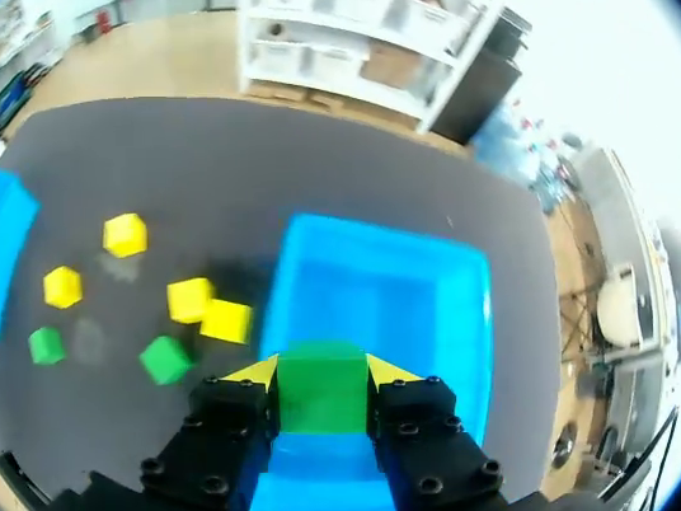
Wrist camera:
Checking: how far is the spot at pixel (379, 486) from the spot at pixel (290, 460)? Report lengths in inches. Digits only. 3.4
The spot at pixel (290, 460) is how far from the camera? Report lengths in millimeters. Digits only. 176
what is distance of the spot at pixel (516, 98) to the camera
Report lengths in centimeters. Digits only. 121.9
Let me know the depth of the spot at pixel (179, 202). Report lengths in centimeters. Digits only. 24.6
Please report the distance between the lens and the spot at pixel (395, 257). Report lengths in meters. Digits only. 0.221
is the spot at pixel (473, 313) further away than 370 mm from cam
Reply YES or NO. NO
